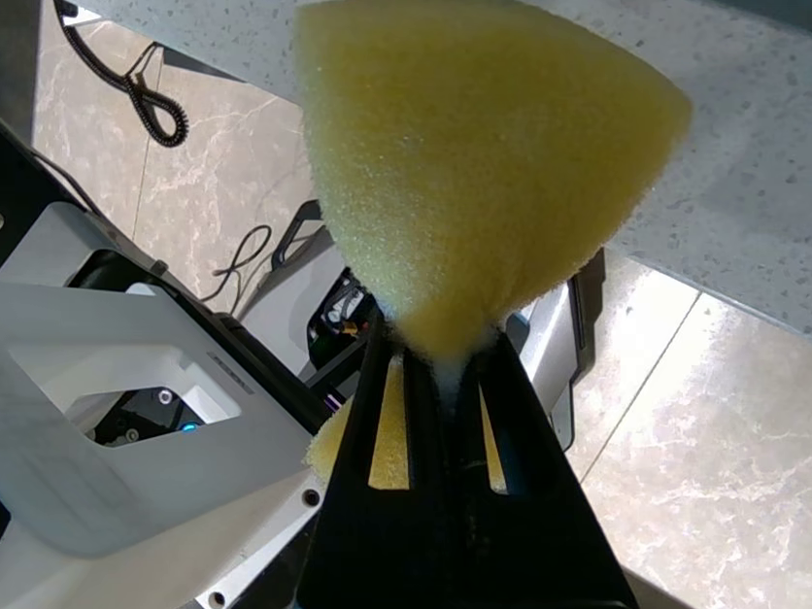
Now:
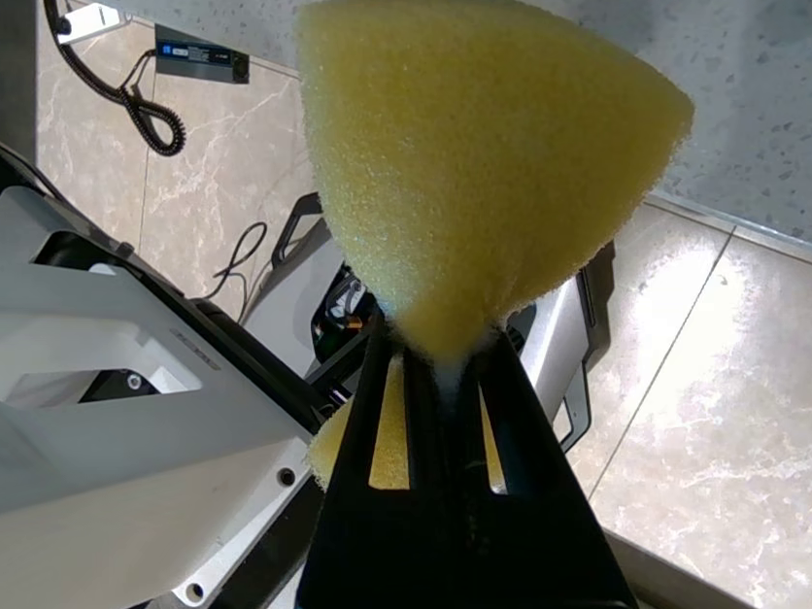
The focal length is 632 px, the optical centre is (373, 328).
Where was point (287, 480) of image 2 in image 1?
[311, 500]
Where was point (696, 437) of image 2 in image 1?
[670, 457]
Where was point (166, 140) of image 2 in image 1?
[168, 131]
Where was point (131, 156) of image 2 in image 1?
[131, 144]
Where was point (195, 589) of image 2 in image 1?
[217, 597]
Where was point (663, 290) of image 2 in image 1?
[648, 315]
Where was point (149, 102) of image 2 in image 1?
[153, 92]
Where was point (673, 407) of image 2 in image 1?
[650, 427]
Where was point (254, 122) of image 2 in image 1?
[259, 121]
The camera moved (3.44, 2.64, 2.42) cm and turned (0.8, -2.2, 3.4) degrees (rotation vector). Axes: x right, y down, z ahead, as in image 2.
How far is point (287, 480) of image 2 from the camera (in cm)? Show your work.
Same point in image 1: (311, 500)
Lens distortion: small
With the camera's turn undone = (311, 500) rotated by (-0.8, 2.2, -3.4) degrees = (346, 512)
Disparity in x = 346 - 287 = 59 px
Pixels from centre = 346 - 373 = -27 px
Depth = (focal length × move right - pixels from centre × move ahead) / disparity = (632 × 3.44 - (-27) × 2.42) / 59 = (2174.08 - (-65.34)) / 59 = 2239.42 / 59 = 38.0 cm
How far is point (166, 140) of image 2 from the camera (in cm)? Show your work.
Same point in image 1: (168, 131)
Lens distortion: small
With the camera's turn undone = (168, 131) rotated by (-0.8, 2.2, -3.4) degrees = (184, 154)
Disparity in x = 184 - 166 = 18 px
Pixels from centre = 184 - 373 = -189 px
Depth = (focal length × move right - pixels from centre × move ahead) / disparity = (632 × 3.44 - (-189) × 2.42) / 18 = (2174.08 - (-457.38)) / 18 = 2631.46 / 18 = 146.2 cm
